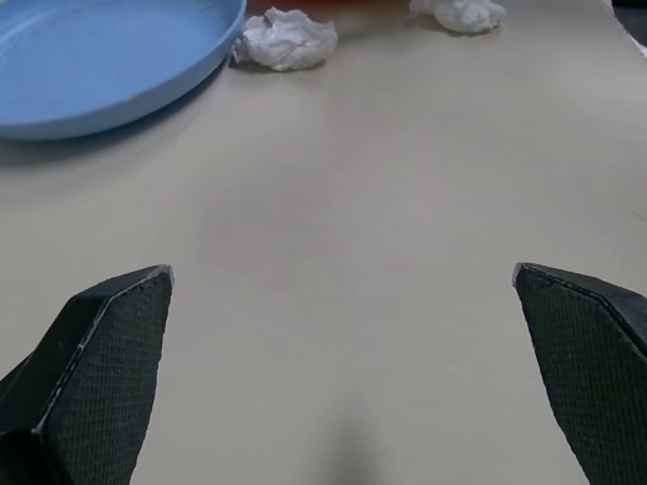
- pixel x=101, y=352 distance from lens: 6.8 centimetres
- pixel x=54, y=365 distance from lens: 6.2 centimetres
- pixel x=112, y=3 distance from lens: 35.0 centimetres
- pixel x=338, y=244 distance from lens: 19.1 centimetres
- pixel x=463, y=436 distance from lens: 14.0 centimetres
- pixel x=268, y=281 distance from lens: 18.2 centimetres
